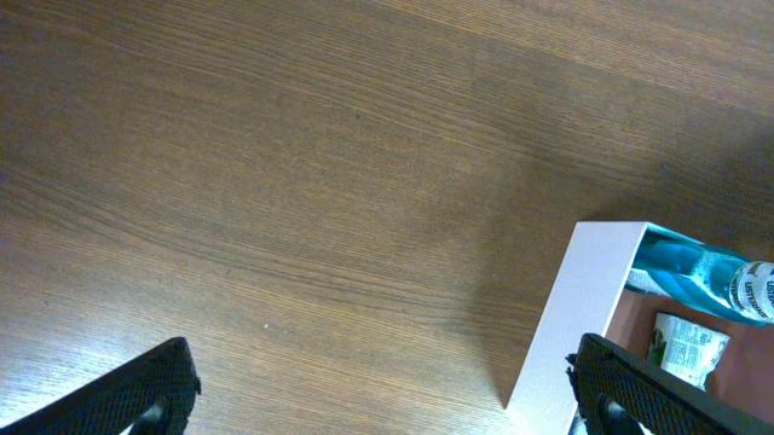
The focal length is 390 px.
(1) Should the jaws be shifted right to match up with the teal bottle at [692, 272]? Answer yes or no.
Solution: yes
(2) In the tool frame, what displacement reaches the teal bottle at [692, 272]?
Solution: right 18.2 centimeters, down 5.9 centimeters, forward 12.4 centimeters
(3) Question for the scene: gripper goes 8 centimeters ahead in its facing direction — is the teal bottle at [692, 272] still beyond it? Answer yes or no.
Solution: yes
